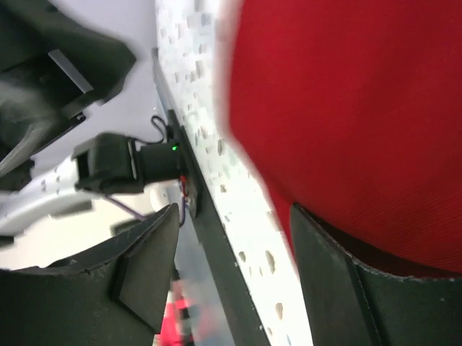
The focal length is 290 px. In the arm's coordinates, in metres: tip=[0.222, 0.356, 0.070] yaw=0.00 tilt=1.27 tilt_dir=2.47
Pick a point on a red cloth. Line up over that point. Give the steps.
Red cloth: at (345, 88)
Where the gripper would land: (300, 202)
Offset right in the picture ~ 0.042 m
Offset up in the picture ~ 0.061 m
Picture right, in the arm's axes = (cos(yaw), sin(yaw)) = (cos(0.00), sin(0.00)) = (1.000, 0.000)
Picture up, in the arm's axes = (-sin(yaw), cos(yaw)) = (0.000, 1.000)
Move = offset right * picture right + offset up * picture up = 0.042 * (1.000, 0.000) + 0.061 * (0.000, 1.000) = (0.042, 0.061) m
Target = tip + move = (0.222, 0.356) + (0.042, 0.061) = (0.264, 0.417) m
Length of the move = sqrt(0.042**2 + 0.061**2) = 0.074 m
Lined up to begin with (within 0.02 m)? 0.074 >= 0.02, so no
